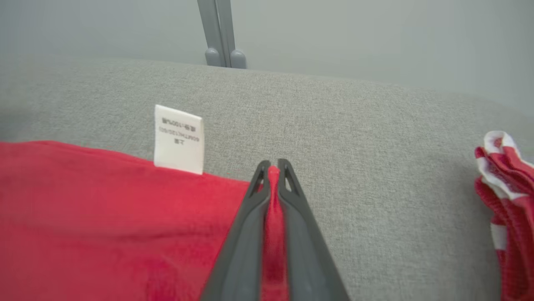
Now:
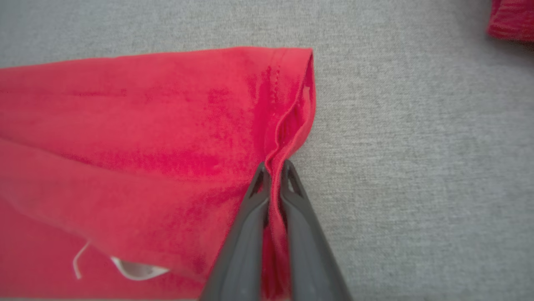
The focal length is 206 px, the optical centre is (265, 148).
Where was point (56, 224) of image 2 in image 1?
out of view
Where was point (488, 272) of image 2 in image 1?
out of view
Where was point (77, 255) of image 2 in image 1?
out of view
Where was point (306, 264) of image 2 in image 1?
on the gripper
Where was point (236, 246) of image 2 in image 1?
on the gripper
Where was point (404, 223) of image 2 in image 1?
out of view
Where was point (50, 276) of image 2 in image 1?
out of view
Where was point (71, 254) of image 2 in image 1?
out of view
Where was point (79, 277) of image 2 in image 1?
out of view
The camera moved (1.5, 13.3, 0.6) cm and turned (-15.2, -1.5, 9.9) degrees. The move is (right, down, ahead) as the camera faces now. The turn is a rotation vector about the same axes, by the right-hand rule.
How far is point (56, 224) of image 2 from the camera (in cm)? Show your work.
Same point in image 1: out of view, so can't triangulate
Estimated depth ≈ 9.6 cm
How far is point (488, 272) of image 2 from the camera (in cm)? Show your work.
Same point in image 1: out of view, so can't triangulate
Estimated depth ≈ 8.2 cm
